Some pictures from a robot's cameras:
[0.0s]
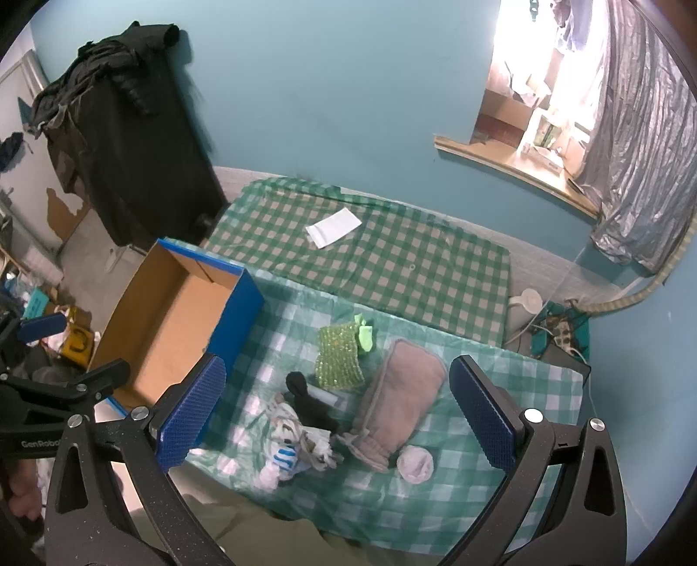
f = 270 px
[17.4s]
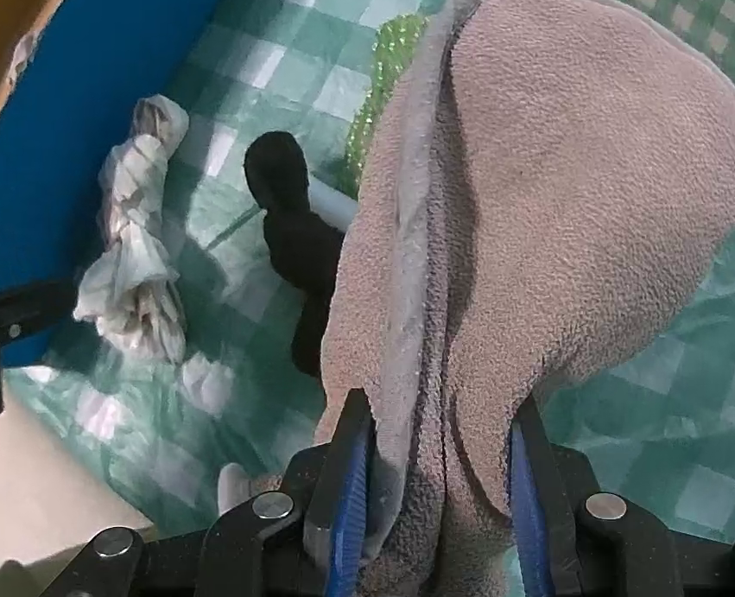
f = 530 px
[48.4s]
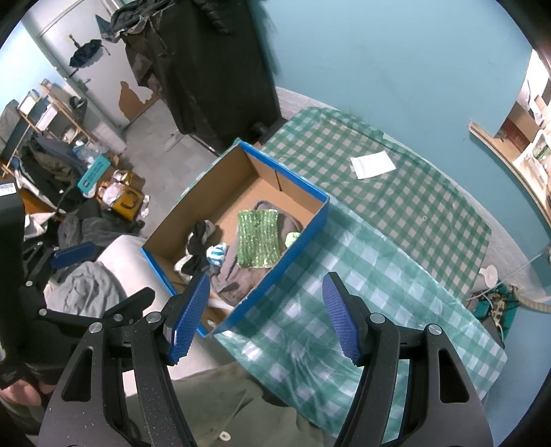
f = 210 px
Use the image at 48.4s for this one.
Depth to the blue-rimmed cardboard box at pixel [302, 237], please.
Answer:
~34.4 centimeters
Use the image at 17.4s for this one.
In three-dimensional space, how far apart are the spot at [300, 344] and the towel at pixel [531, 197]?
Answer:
~15.9 centimeters
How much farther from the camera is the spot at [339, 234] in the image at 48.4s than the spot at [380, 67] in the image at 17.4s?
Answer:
15.6 centimeters
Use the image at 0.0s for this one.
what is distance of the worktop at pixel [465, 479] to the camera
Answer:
~30.9 centimeters
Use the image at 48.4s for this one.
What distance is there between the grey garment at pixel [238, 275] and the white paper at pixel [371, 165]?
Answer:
~76.2 centimeters
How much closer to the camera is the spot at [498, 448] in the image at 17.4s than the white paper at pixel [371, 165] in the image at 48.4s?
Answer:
71.5 centimeters
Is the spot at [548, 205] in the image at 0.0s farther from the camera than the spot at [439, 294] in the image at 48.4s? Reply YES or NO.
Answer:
YES
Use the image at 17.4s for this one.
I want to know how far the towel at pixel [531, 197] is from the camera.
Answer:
~12.4 centimeters
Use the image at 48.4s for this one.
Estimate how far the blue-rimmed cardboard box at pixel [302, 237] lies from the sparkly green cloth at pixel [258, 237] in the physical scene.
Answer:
~8.1 centimeters
